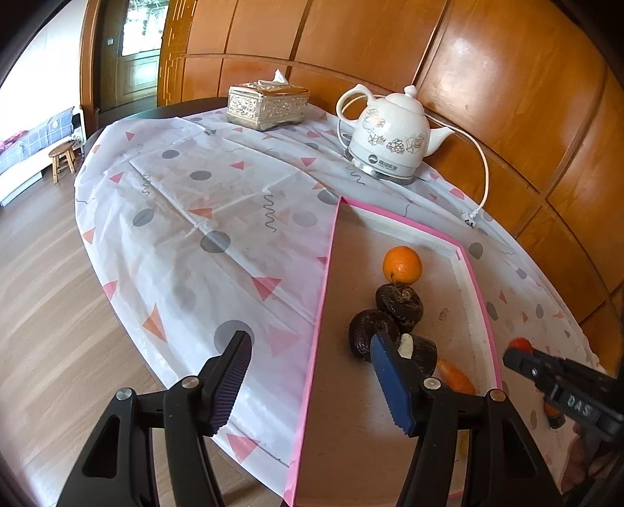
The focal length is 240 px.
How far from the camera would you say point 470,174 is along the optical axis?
425 millimetres

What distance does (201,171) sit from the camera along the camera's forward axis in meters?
0.301

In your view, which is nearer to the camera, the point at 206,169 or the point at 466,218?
the point at 206,169

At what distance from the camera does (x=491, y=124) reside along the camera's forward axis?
1.078 feet

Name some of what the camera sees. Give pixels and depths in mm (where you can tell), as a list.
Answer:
- silver tissue box [267, 104]: 405 mm
- carrot [454, 376]: 171 mm
- red tomato [520, 343]
- pink-rimmed shallow tray [350, 409]: 152 mm
- white kettle [389, 136]: 356 mm

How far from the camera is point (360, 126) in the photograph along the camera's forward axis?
384 millimetres

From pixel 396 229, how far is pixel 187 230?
248 millimetres

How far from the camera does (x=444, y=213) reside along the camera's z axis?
35.6 cm

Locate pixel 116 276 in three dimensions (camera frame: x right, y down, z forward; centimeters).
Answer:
(-19.7, 0.5, 18.5)

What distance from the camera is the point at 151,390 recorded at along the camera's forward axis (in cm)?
15.2

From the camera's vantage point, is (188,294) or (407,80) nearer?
(188,294)

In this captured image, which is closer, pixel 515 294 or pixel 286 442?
pixel 286 442

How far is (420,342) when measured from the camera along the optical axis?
0.161 metres

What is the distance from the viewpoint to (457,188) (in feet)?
1.463

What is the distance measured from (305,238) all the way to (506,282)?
372 millimetres

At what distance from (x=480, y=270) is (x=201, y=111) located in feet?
2.414

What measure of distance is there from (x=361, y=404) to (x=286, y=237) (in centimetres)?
17.7

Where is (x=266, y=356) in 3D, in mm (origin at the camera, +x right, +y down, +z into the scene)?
(-32, 62, 166)
